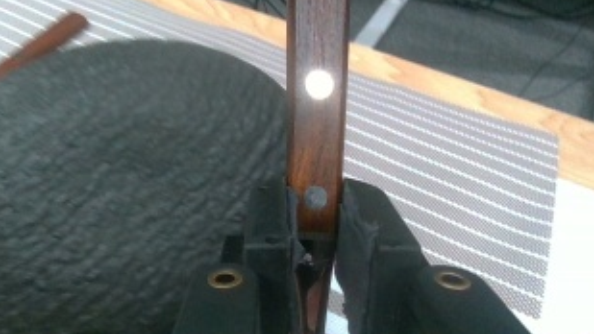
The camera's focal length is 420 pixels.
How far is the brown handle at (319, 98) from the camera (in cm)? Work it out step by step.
True size ≈ 1.1 cm
Edges: (290, 98), (345, 99)
Size in pixels = √((345 − 290)² + (99 − 98)²) = 55 px
Distance = focal length × true size / size in pixels = 420 × 1.1 / 55 = 8.4 cm
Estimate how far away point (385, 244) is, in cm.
7.2
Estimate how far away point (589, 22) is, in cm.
153.0
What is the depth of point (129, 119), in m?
0.254
